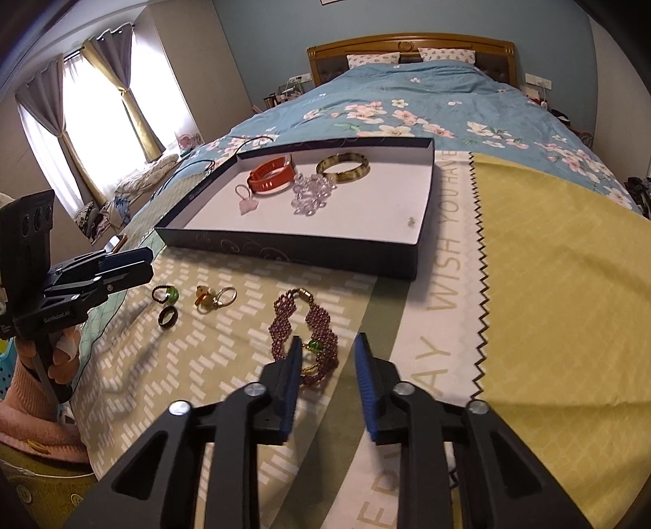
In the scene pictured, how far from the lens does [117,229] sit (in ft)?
4.829

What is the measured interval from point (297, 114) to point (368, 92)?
1.052 ft

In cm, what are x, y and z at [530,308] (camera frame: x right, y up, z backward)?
(12.9, -1.7, -11.9)

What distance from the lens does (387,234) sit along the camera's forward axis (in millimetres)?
189

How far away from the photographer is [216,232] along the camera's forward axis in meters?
0.199

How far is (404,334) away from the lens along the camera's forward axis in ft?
0.443

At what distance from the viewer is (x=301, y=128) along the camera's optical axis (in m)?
0.594

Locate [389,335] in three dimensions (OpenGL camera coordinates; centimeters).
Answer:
(3.5, -3.1, -13.7)

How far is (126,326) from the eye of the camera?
7.81 inches

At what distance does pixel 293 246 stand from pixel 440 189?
153 mm

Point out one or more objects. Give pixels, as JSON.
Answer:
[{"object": "purple beaded bracelet", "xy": [303, 332]}]

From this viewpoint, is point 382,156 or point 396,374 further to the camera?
point 382,156

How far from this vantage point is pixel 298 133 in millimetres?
568

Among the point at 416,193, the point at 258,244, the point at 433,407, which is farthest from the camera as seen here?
the point at 416,193

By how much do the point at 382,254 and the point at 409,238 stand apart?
47 mm

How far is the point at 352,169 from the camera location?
249 millimetres

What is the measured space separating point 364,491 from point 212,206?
0.342 m

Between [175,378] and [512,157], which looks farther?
[512,157]
